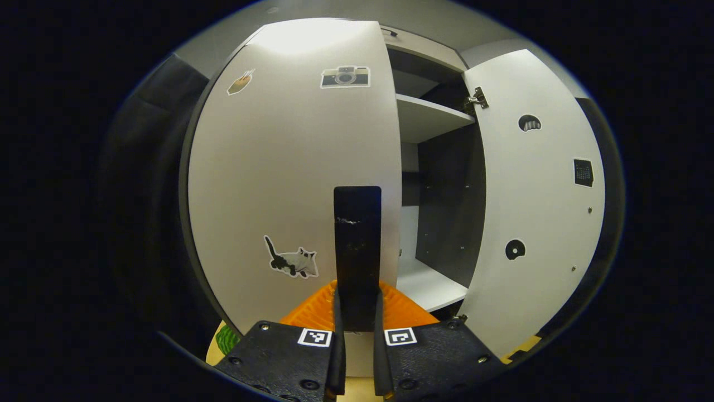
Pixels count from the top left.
[request] In this picture, how far from the camera is the surface at (248, 175)?
[reply] Close to 6 inches.
[request] In this picture, how far from the camera is the black vertical handle at (357, 245)?
[reply] Close to 5 inches.
[request] In this picture, how far from the camera is the surface at (210, 179)?
[reply] Close to 6 inches.
[request] In this picture, how far from the camera is the surface at (427, 110)?
[reply] Close to 12 inches.
